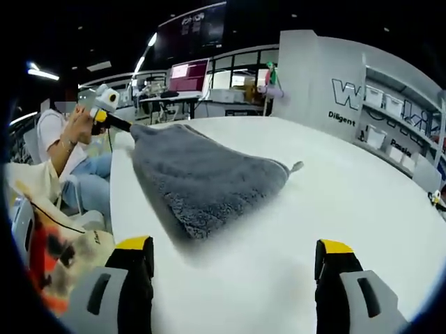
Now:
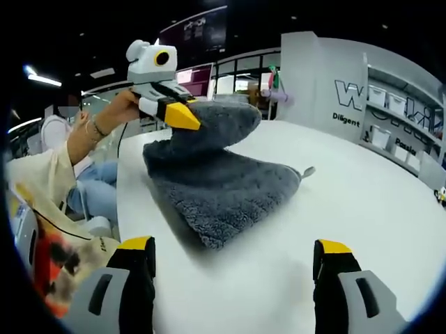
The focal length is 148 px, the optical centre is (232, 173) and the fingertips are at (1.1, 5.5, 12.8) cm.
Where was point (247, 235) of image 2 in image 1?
[232, 227]
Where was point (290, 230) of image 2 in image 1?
[276, 225]
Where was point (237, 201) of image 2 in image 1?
[222, 193]
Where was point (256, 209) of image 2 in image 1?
[240, 202]
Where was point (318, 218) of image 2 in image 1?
[306, 214]
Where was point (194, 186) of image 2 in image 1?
[181, 178]
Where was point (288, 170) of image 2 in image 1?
[275, 164]
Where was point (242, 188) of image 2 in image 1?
[228, 181]
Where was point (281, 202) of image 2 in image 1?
[266, 195]
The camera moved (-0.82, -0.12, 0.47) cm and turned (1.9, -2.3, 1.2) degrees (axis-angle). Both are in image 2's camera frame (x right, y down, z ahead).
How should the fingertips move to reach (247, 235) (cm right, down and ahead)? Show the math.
Same point in image 1: (232, 227)
Lens distortion: small
Without the rotation = (232, 227) rotated by (-1.9, 2.3, -1.2) degrees = (239, 233)
Shift in x = 239 - 247 = -8 px, too small to triangulate
Depth: about 15.3 cm
Right of the camera: about 1.7 cm
Down from the camera: about 6.8 cm
From the fingertips = (right, down, depth) - fingertips = (1.7, 6.8, 15.3) - (1.1, 5.5, 12.8) = (0.6, 1.3, 2.5) cm
If I closed now, would that point be between the fingertips? no
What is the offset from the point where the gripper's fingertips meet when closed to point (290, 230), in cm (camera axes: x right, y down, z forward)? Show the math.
Same point in image 1: (276, 225)
Lens distortion: too large to triangulate
Depth: about 15.8 cm
Right of the camera: about 6.9 cm
Down from the camera: about 6.8 cm
From the fingertips = (right, down, depth) - fingertips = (6.9, 6.8, 15.8) - (1.1, 5.5, 12.8) = (5.8, 1.3, 3.0) cm
If I closed now, would that point be between the fingertips? no
